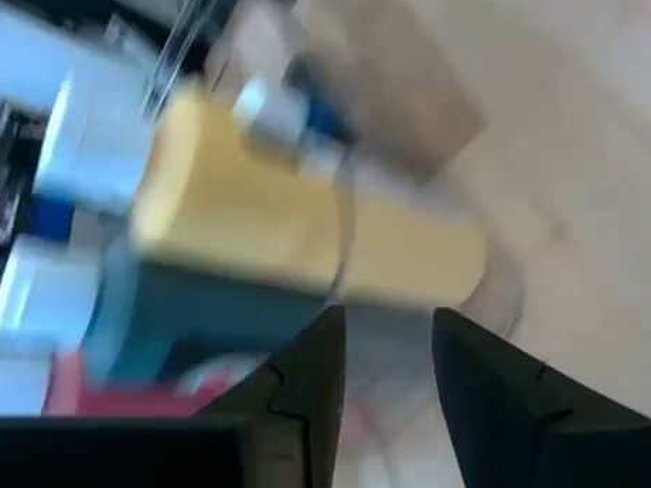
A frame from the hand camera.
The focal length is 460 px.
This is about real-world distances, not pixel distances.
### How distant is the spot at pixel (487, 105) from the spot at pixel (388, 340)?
12.9 cm

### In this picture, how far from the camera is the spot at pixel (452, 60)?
24.8 cm

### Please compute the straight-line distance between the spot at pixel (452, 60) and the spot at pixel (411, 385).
17.4 cm

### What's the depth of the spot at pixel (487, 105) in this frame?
22.2 cm

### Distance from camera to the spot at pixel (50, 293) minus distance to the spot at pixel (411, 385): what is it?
-7.8 cm

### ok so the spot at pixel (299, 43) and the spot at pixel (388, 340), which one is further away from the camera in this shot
The spot at pixel (299, 43)

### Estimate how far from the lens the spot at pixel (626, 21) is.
17.6 cm

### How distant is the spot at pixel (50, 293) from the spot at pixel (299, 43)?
32.0 cm

